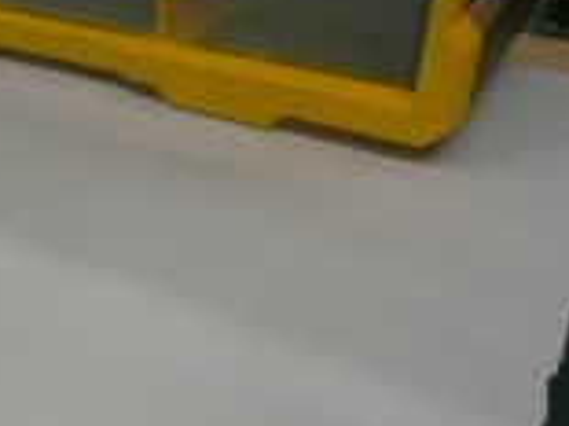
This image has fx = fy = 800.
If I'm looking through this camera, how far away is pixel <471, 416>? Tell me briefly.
Close to 22.7 centimetres.
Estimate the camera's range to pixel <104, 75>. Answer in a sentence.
The depth is 40.3 centimetres.
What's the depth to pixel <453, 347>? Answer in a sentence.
That's 25.0 centimetres.
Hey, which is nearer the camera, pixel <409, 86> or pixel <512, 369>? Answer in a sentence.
Pixel <512, 369> is nearer the lens.
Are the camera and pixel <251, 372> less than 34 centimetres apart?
yes
